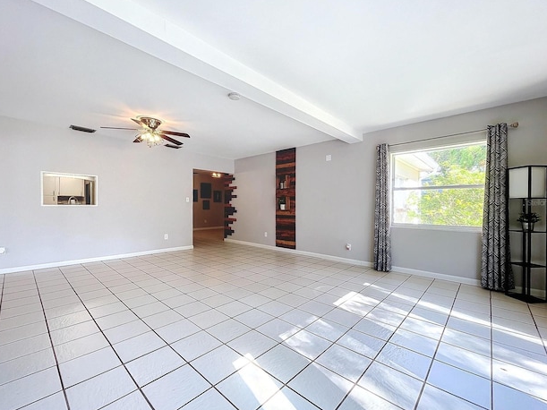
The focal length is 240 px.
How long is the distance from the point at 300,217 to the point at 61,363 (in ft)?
15.5

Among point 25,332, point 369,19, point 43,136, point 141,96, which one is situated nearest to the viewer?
point 369,19

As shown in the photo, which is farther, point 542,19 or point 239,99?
point 239,99

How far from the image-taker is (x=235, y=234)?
301 inches

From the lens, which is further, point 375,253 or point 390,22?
point 375,253

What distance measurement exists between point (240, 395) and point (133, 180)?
535cm

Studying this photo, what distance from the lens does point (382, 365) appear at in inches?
72.0

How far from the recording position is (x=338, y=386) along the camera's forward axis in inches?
63.6

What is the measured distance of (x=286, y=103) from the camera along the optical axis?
119 inches

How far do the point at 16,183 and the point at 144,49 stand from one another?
4.18 m

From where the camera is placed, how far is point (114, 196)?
5275 millimetres

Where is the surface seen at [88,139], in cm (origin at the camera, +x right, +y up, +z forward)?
(-382, 136, 492)

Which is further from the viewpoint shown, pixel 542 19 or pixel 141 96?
pixel 141 96

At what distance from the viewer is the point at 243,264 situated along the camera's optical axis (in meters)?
4.91

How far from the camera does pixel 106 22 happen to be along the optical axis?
1681 millimetres

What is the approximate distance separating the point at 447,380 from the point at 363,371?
0.57m

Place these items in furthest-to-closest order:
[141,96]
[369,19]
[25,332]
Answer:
[141,96] > [25,332] > [369,19]

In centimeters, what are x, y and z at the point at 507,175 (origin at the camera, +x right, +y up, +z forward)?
(326, 42, 331)

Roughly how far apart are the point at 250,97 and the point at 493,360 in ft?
11.0

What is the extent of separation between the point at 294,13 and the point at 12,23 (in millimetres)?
2254

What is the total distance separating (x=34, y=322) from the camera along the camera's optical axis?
8.03ft

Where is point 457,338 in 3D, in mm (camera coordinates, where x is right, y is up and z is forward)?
(1695, -1229, 2201)

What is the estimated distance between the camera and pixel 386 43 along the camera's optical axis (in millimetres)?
2127
